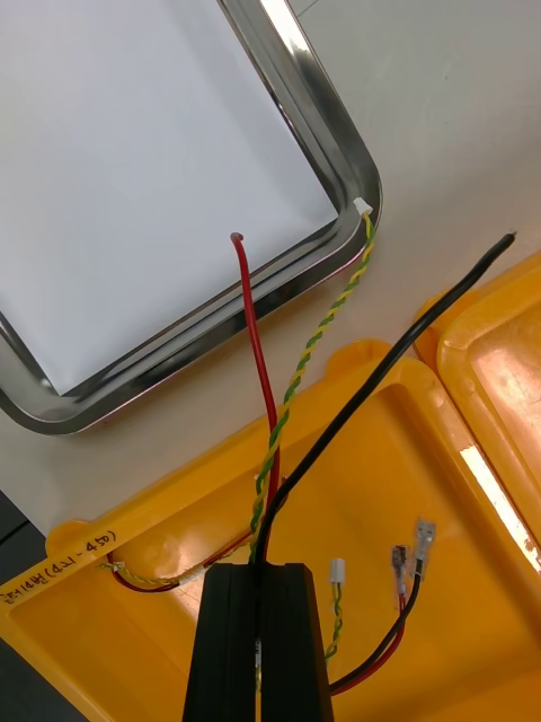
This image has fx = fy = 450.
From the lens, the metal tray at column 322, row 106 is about 220 mm away.
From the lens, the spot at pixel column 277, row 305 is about 247 mm away.
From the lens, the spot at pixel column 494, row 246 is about 262 mm away.
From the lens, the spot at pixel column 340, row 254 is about 239 mm away.
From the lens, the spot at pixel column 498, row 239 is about 263 mm away.
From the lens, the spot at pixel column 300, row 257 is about 256 mm away.
